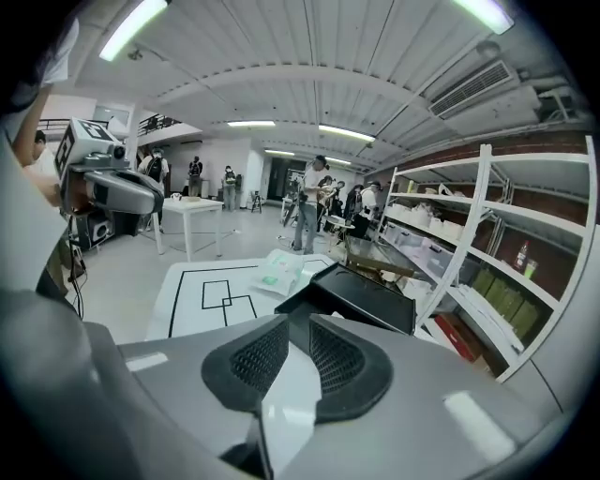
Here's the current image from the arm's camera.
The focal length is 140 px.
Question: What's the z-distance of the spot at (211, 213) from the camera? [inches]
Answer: About 149.5 in.

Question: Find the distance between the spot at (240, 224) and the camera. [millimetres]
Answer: About 3393 mm.

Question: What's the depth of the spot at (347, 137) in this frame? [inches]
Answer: About 133.2 in.

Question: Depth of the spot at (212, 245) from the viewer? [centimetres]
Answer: About 214.2 cm.

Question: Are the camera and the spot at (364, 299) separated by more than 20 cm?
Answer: Yep.

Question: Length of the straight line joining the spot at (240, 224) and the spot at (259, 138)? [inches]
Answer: About 140.3 in.

